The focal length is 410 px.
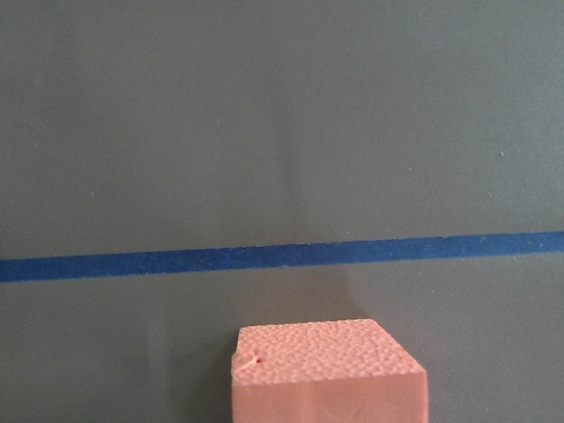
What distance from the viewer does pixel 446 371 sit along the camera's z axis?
0.185 metres

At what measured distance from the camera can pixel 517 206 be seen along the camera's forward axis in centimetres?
18.6

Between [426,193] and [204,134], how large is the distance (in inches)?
4.03

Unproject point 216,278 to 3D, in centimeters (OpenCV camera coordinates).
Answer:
(-2.9, 2.8, 18.0)

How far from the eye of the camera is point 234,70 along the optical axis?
0.179 m

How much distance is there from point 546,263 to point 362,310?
88 millimetres

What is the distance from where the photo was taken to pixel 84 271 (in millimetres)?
177

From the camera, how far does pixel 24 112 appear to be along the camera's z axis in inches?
6.90

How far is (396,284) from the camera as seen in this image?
0.184 m

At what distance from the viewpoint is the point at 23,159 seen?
6.90 inches

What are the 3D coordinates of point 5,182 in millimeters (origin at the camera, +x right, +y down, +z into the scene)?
(-119, -13, 175)

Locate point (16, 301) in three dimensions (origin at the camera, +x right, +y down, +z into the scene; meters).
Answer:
(-0.114, 0.038, 0.175)

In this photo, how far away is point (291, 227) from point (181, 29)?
99 millimetres

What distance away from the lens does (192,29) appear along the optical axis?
178 millimetres

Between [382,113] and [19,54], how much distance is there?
6.29 inches

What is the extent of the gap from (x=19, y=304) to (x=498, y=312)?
0.212 metres

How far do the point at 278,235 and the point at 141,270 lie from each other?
0.062 metres

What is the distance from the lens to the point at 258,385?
0.121 m
